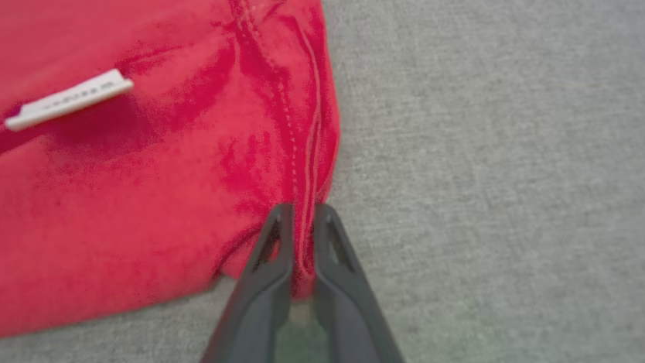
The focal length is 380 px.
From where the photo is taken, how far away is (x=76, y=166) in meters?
0.101

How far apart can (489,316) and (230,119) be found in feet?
0.289

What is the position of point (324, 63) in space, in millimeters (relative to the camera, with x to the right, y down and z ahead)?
(1, -37, 120)

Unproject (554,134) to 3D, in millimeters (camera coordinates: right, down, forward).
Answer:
(72, -15, 120)

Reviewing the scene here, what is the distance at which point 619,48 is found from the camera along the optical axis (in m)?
0.139

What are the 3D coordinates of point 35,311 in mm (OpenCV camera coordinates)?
(-70, 32, 86)

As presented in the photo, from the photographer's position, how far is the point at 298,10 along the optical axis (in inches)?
5.14

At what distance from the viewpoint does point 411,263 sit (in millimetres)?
99

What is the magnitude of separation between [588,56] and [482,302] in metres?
0.100

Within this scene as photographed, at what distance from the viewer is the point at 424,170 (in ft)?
0.367

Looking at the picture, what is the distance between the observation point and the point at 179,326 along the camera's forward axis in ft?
0.295

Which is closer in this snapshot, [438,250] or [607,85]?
[438,250]

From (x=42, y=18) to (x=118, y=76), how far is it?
5.9 cm

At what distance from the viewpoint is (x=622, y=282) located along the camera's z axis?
0.100 meters

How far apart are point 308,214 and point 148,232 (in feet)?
0.136

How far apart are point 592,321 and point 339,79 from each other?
98 millimetres

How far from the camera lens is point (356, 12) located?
142 mm

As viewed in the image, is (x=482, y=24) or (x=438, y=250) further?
(x=482, y=24)

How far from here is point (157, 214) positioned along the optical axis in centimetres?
9.7

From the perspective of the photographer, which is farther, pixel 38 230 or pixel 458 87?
pixel 458 87

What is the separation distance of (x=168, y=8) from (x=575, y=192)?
146 mm
